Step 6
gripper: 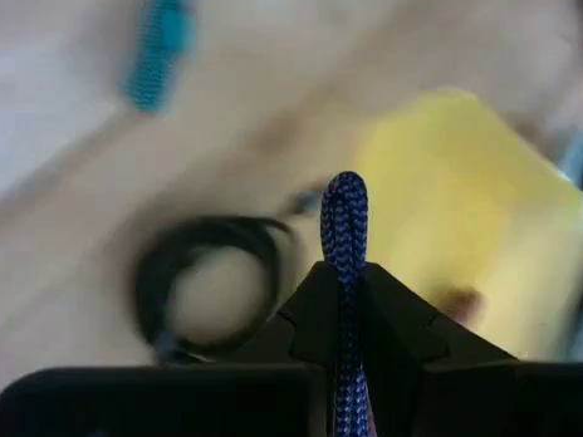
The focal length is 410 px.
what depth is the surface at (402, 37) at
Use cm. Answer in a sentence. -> Along the camera's viewing axis, the surface at (402, 37) is 27.8cm out.
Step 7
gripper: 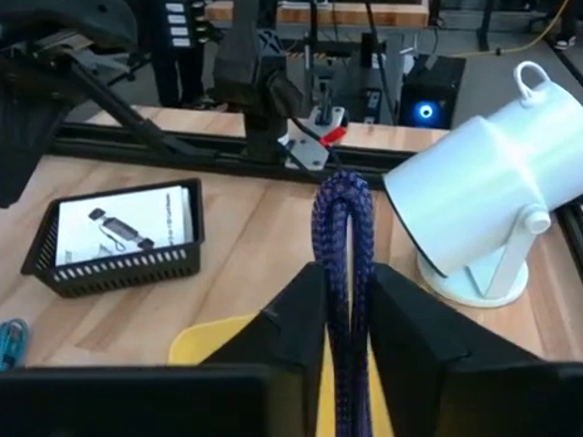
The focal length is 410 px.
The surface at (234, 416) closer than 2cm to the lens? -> nope
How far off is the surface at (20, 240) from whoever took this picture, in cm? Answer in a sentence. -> In this image, the depth of the surface at (20, 240) is roughly 47.7cm.
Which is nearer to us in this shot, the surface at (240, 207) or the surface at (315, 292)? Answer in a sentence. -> Of the surface at (240, 207) and the surface at (315, 292), nearest the camera position is the surface at (315, 292).
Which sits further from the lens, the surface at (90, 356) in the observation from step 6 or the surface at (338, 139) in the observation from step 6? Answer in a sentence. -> Of the surface at (338, 139) in the observation from step 6 and the surface at (90, 356) in the observation from step 6, the more remote from the camera is the surface at (338, 139) in the observation from step 6.
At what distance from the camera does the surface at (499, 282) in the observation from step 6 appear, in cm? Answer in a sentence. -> Seen from the camera, the surface at (499, 282) in the observation from step 6 lies at a depth of 34.9cm.
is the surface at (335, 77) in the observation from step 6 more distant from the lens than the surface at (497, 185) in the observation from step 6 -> nope
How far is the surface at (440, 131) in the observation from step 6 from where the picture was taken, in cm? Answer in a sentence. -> The surface at (440, 131) in the observation from step 6 is at a depth of 26.4cm.
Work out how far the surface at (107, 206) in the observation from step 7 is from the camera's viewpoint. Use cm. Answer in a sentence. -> The surface at (107, 206) in the observation from step 7 sits 41.5cm from the camera.
